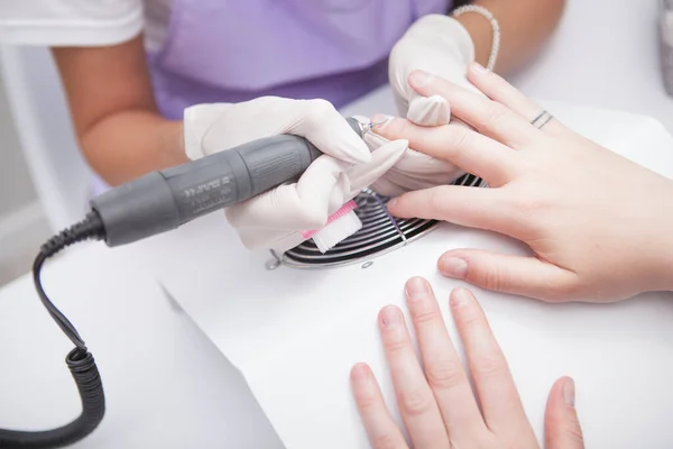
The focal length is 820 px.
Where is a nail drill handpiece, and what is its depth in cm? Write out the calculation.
Position in the image: (203, 186)
Edge pixels: (102, 220), (369, 126)
Size in the image = sqrt((369 - 102)^2 + (220 - 126)^2) = 283 px
True size: about 13.7 cm
Distance from the camera = focal length * true size / size in the image = 820 * 13.7 / 283 = 39.7 cm
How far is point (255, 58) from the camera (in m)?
0.578
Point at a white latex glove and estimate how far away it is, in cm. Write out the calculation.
Position in the image: (312, 186)
Edge pixels: (186, 133), (366, 186)
Size in the image = sqrt((366 - 186)^2 + (186 - 133)^2) = 188 px
True size: about 10.0 cm
Distance from the camera = focal length * true size / size in the image = 820 * 10.0 / 188 = 43.6 cm
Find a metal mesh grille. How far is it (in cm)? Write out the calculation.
Position in the image: (369, 235)
Edge pixels: (282, 264), (483, 185)
Size in the image = sqrt((483 - 282)^2 + (264 - 185)^2) = 216 px
True size: about 12.7 cm
Distance from the camera = focal length * true size / size in the image = 820 * 12.7 / 216 = 48.2 cm
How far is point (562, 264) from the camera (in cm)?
44.8
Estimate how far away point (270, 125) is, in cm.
44.8
